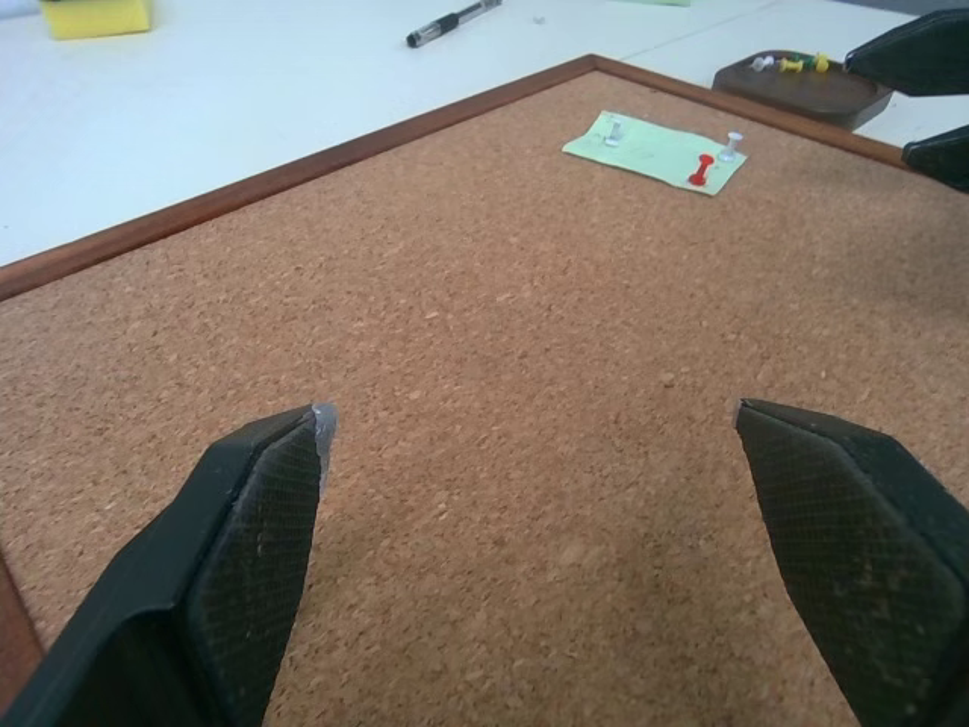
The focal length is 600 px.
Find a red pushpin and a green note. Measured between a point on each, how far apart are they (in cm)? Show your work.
Red pushpin: pixel (698, 177), depth ~ 26.1 cm
Green note: pixel (651, 150), depth ~ 28.3 cm
Gap across the image ~ 2.5 cm
Depth gap = 28.3 - 26.1 = 2.2 cm
Total distance = sqrt(gap across the image**2 + depth gap**2) = sqrt(2.5**2 + 2.2**2) = 3.3 cm
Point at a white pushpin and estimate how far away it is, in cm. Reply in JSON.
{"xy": [729, 155], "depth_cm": 27.8}
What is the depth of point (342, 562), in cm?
13.4
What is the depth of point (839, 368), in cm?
17.9
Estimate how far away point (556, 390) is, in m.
0.172
